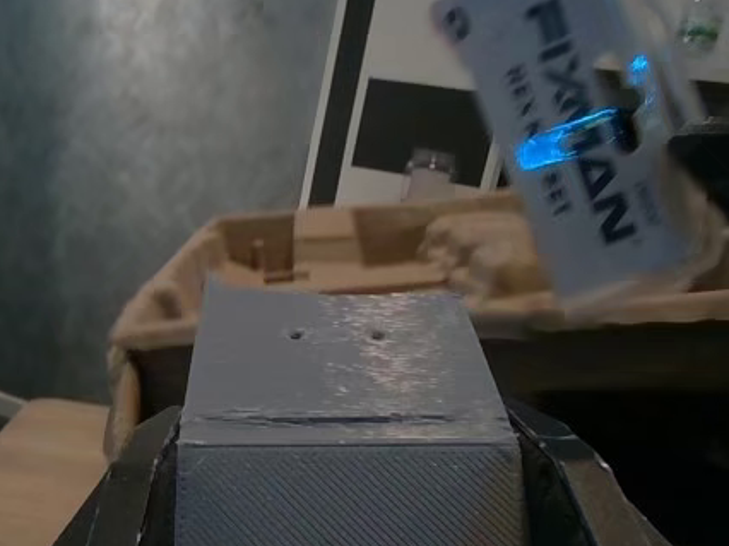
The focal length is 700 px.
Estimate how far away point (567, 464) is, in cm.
8.1
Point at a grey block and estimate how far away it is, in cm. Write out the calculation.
Pixel: (349, 485)
Opposite edges: (177, 515), (523, 513)
Size in the image = √((523 - 177)² + (515 - 513)²) = 346 px
Actual size ≈ 4.3 cm
Depth = focal length × actual size / size in the image = 700 × 4.3 / 346 = 8.7 cm
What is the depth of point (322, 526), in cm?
8.6
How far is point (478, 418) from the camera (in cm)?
9.3
